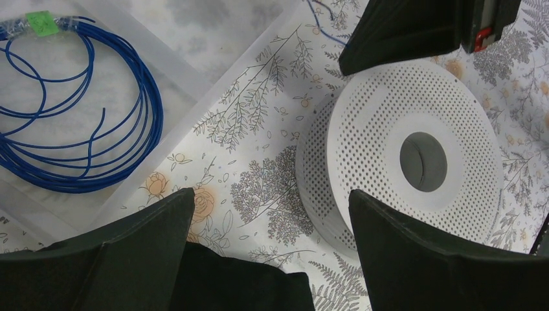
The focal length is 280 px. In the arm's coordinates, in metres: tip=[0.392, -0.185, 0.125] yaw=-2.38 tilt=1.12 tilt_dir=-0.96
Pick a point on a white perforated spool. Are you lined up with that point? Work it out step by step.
White perforated spool: pixel (388, 140)
Spot straight below the gripper: (234, 205)
Gap right in the image ≈ 0.119 m
Gap up in the image ≈ 0.054 m
Image right, in the arm's axes = (cos(yaw), sin(yaw)) = (cos(-2.38), sin(-2.38)) = (-0.724, -0.690)
Image up, in the arm's axes = (-sin(yaw), cos(yaw)) = (0.690, -0.724)
Move = gap right × image right + gap up × image up = 0.119 × (-0.724, -0.690) + 0.054 × (0.690, -0.724) = (-0.049, -0.121) m
New position = tip + move = (0.392, -0.185) + (-0.049, -0.121) = (0.343, -0.306) m
Length of the move = √((-0.049)² + (-0.121)²) = 0.131 m
Lined up (within 0.02 m)? 0.131 ≥ 0.02, so no
